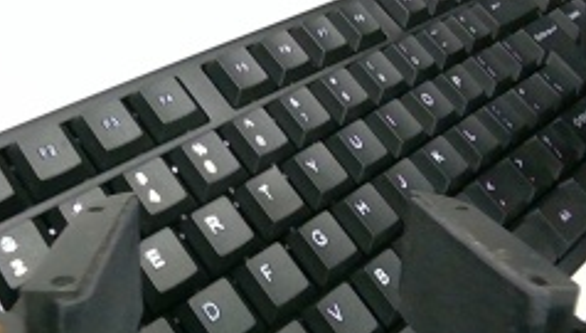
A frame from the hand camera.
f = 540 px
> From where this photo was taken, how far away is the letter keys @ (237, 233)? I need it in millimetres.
around 143 mm
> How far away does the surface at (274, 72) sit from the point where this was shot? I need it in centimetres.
around 18 cm
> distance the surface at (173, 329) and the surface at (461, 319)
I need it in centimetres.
around 7 cm
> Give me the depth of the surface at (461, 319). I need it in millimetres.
around 88 mm
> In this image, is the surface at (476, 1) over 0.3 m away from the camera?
no
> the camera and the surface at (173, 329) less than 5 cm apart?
no
